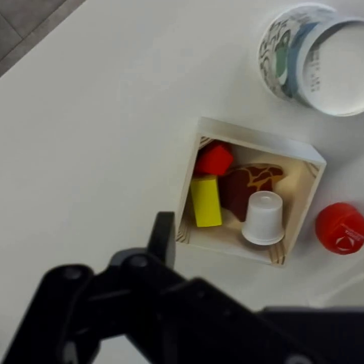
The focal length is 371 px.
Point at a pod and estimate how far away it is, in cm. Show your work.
Location: (263, 217)
Edges: (262, 190), (262, 246)
Span in the image = 246 − 190 = 56 px
Physical span ≈ 6.2 cm
Depth = focal length × physical span ÷ span in the image = 371 × 6.2 ÷ 56 = 41.1 cm
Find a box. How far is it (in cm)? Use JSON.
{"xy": [259, 138], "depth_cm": 39.0}
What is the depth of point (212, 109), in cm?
41.2
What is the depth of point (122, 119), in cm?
41.7
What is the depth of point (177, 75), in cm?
39.7
